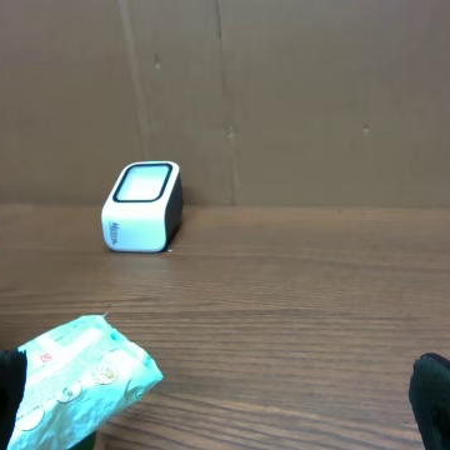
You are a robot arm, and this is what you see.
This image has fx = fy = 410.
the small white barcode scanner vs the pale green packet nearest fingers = pale green packet
